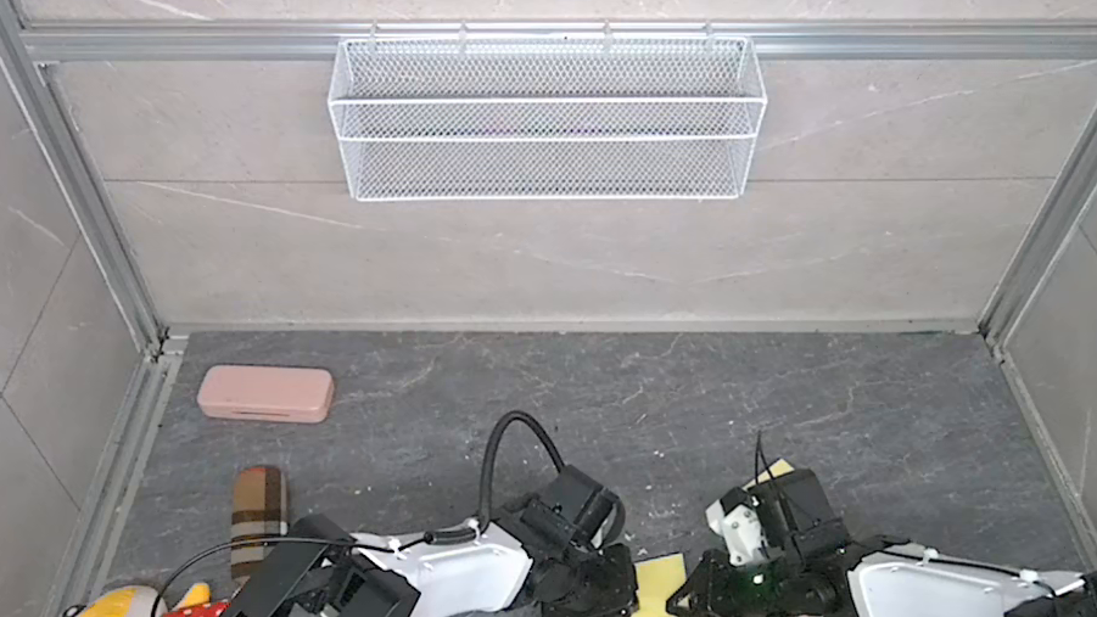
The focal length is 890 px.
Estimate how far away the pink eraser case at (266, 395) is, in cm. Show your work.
Actual size ≈ 17.5 cm
Opposite edges: (197, 395), (334, 395)
Size in pixels = 334 - 197 = 137 px
Depth = focal length × actual size / size in pixels = 890 × 17.5 / 137 = 113.7 cm
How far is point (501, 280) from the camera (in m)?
1.208
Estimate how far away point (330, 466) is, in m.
1.087
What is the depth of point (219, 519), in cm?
103.6
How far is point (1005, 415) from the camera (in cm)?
115.4
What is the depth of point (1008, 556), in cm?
101.6
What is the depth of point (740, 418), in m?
1.141
